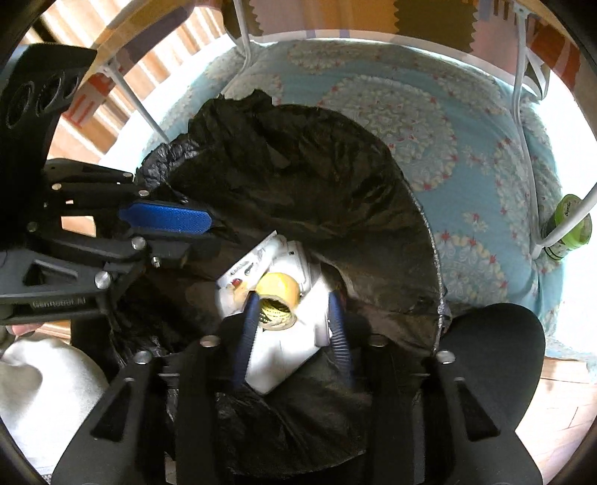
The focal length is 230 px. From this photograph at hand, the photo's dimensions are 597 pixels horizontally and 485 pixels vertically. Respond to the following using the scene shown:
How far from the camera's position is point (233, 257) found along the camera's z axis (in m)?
0.210

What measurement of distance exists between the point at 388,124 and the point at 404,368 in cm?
27.3

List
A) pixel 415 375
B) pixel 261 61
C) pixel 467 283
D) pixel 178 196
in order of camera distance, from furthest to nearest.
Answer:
1. pixel 261 61
2. pixel 467 283
3. pixel 178 196
4. pixel 415 375

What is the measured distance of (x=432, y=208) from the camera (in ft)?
0.682

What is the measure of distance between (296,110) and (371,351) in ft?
0.365

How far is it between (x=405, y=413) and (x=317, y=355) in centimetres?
14.1

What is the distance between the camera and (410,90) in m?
0.249

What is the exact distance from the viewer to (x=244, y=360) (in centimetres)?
8.3

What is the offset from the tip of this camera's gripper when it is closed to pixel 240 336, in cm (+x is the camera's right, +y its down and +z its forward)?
(-2.5, 0.2, -4.1)

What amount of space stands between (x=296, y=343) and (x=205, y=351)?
4.88 inches

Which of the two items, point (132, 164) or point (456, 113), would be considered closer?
point (456, 113)

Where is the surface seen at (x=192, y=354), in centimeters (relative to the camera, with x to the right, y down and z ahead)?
(-3.9, 4.1, 7.2)

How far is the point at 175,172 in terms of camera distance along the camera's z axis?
0.385ft

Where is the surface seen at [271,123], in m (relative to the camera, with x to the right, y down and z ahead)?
(-0.013, -0.063, 0.107)

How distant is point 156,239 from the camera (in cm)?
10.7

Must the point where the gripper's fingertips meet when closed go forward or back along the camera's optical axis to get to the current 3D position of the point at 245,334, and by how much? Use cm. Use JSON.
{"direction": "back", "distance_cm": 3.7}

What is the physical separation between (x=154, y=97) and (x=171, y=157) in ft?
1.971

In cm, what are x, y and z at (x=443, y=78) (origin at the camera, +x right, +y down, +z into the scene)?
(23.8, -27.3, 24.3)

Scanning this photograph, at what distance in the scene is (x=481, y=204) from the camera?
0.193 meters

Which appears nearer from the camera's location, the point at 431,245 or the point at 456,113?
the point at 431,245

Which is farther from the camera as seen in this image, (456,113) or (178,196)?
(456,113)

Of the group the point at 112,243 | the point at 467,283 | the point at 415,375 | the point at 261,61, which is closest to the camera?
the point at 415,375

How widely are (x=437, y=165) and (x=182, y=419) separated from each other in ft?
0.952

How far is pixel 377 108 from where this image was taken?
253 millimetres

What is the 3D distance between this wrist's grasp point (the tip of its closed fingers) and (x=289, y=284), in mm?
65

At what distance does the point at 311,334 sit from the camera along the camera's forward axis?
7.38 inches

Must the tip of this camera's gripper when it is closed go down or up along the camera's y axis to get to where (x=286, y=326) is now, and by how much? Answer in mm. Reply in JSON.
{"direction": "down", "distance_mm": 34}
